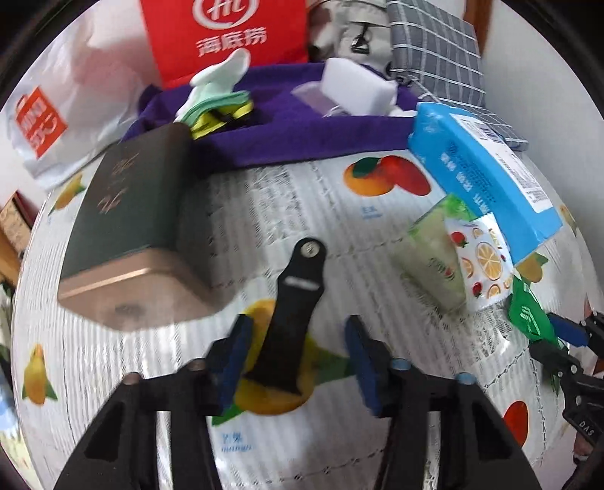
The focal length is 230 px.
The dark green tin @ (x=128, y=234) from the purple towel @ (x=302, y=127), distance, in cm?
14.3
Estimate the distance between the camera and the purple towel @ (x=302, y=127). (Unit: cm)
15.8
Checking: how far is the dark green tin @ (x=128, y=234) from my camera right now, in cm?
7.8
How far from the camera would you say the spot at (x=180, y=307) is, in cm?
10.5
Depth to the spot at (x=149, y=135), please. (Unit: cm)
11.6
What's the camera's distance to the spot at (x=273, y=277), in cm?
13.8
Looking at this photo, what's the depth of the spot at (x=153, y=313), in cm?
10.2
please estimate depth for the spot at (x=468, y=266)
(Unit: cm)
10.6
